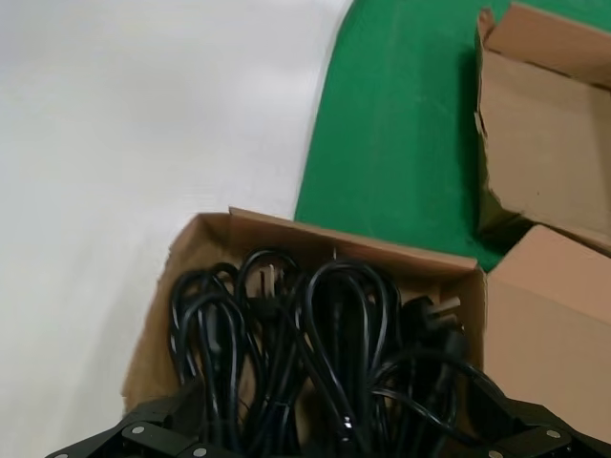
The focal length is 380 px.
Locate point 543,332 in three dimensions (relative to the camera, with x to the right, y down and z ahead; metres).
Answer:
(0.173, 0.074, 0.271)

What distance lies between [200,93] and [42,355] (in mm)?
241

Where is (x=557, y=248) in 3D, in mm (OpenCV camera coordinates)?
(186, 13, 276)

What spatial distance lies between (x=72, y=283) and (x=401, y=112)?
1.061 ft

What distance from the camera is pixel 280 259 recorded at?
0.273 m

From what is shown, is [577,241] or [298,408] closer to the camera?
[298,408]

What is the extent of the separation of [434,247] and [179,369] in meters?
0.224

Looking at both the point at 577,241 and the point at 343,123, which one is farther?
the point at 343,123

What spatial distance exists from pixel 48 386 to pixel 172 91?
0.251 m

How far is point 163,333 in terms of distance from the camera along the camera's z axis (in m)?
0.235

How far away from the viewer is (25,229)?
0.271m

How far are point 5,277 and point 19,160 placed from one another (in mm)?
94

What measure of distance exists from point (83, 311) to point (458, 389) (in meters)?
0.260

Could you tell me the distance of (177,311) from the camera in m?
0.234

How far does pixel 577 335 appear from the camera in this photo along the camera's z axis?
28.5 centimetres

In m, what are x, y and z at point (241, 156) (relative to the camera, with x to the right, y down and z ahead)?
(-0.057, -0.064, 0.324)

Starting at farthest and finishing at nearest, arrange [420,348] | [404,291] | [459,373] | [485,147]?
[485,147] > [404,291] > [459,373] > [420,348]

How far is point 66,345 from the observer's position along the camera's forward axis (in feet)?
0.817

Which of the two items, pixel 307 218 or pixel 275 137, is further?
pixel 275 137

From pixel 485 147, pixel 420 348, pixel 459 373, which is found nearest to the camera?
pixel 420 348

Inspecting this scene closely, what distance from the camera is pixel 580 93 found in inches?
17.05

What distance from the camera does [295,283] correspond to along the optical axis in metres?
0.243

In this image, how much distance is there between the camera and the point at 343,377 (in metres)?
0.216
